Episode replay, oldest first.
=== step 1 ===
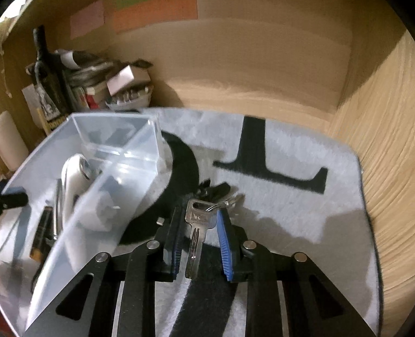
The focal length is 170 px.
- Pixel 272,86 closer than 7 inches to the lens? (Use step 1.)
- no
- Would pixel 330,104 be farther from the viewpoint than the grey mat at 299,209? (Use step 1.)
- yes
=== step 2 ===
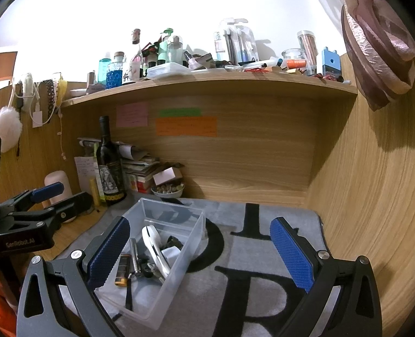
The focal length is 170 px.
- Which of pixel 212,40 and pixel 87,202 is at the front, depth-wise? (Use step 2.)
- pixel 87,202
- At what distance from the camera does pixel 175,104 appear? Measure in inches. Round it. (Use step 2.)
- 20 inches
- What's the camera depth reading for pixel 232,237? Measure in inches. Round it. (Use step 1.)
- 3 inches
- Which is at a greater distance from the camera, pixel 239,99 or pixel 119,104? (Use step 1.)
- pixel 239,99
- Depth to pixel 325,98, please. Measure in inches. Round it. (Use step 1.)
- 11 inches
